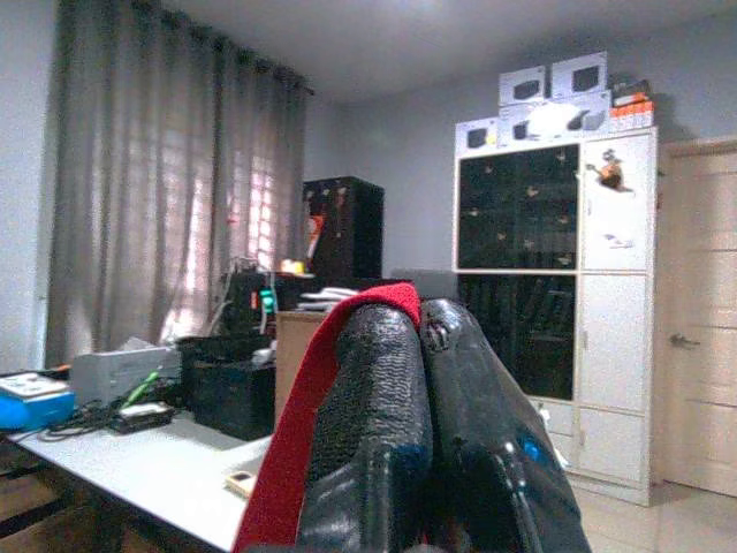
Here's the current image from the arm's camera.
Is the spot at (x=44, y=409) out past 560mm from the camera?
Yes.
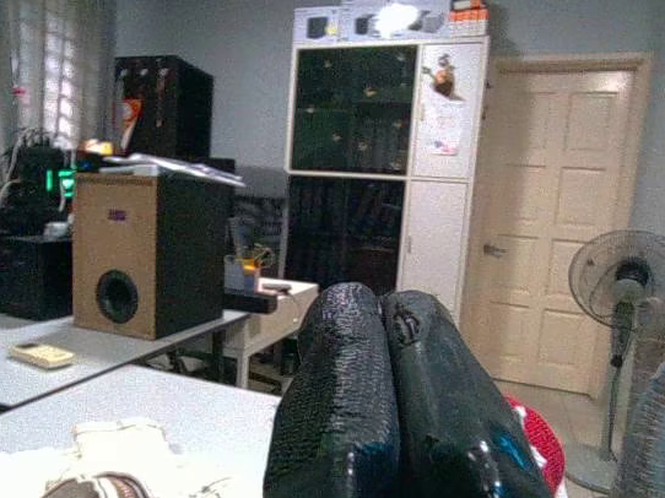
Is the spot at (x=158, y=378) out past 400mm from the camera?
Yes.
